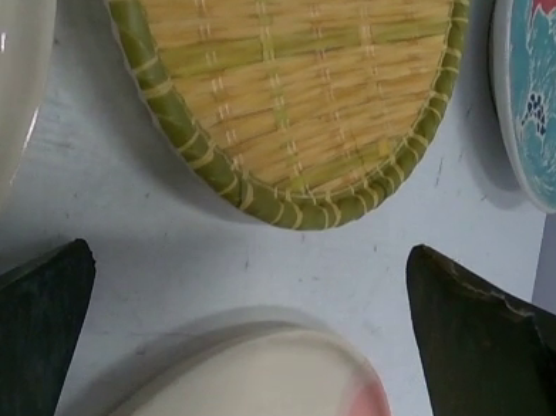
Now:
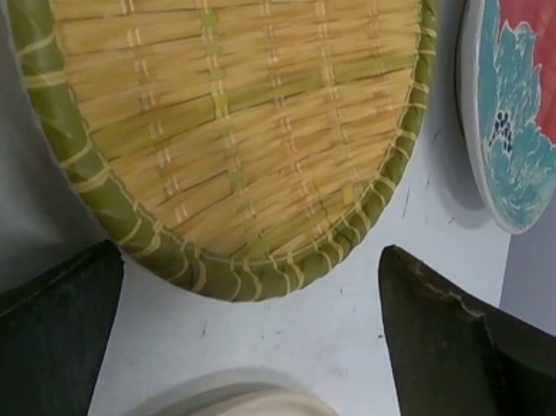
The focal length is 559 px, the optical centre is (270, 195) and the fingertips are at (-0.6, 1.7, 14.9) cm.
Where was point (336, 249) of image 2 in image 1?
[371, 194]
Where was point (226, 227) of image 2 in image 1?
[271, 159]
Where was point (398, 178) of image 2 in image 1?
[431, 136]
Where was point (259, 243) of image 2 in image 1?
[300, 179]
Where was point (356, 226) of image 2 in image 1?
[390, 176]
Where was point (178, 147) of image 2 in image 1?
[230, 78]
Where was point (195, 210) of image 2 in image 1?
[244, 137]
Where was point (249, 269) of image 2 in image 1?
[291, 199]
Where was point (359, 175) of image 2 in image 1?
[393, 130]
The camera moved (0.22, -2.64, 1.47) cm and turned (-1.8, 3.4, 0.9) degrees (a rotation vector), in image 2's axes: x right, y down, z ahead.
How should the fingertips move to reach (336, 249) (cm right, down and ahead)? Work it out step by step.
Match in image 1: (371, 194)
Lens distortion: small
Without the rotation = (371, 194) rotated by (1.8, -3.4, -0.9) degrees = (337, 175)
Parallax in y = 175 − 249 = -74 px
Pixels from centre = 175 − 195 = -20 px
Depth = (focal length × move down − pixels from centre × move ahead) / parallax = (559 × (-2.64) − (-20) × 1.47) / (-74) = (-1475.76 − (-29.4)) / (-74) = -1446.36 / (-74) = 19.5 cm
Right of the camera = (x − centre x) × depth / focal length = (336 − 270) × 19.5 / 559 = 2.3 cm
Down from the camera = (y − centre y) × depth / focal length = (249 − 195) × 19.5 / 559 = 1.9 cm
Offset = (right, down, depth) − fingertips = (2.3, 1.9, 19.5) − (-0.6, 1.7, 14.9) = (2.9, 0.2, 4.6) cm
Would closing now pinch that exact spot? no
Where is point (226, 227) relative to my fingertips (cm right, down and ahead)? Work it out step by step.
Match in image 1: (271, 159)
Lens distortion: small
Without the rotation = (271, 159) rotated by (1.8, -3.4, -0.9) degrees = (237, 141)
Parallax in y = 141 − 227 = -86 px
Pixels from centre = 141 − 195 = -54 px
Depth = (focal length × move down − pixels from centre × move ahead) / parallax = (559 × (-2.64) − (-54) × 1.47) / (-86) = (-1475.76 − (-79.38)) / (-86) = -1396.38 / (-86) = 16.2 cm
Right of the camera = (x − centre x) × depth / focal length = (226 − 270) × 16.2 / 559 = -1.3 cm
Down from the camera = (y − centre y) × depth / focal length = (227 − 195) × 16.2 / 559 = 0.9 cm
Offset = (right, down, depth) − fingertips = (-1.3, 0.9, 16.2) − (-0.6, 1.7, 14.9) = (-0.7, -0.8, 1.3) cm
Would closing now pinch that exact spot? maybe
